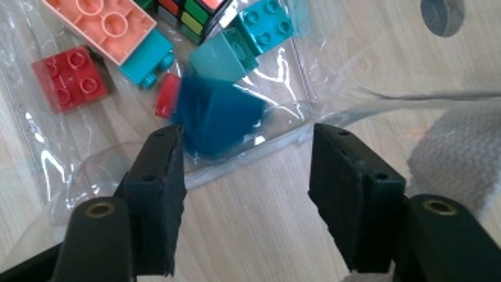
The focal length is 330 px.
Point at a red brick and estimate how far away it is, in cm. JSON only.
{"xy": [70, 80], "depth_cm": 19.3}
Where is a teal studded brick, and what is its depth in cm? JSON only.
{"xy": [267, 23], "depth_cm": 22.5}
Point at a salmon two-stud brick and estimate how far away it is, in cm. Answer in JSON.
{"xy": [101, 12], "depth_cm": 17.4}
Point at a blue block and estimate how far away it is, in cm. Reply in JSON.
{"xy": [218, 122], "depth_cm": 20.7}
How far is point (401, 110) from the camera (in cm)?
27.9
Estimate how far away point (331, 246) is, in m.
0.260
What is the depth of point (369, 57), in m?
0.271
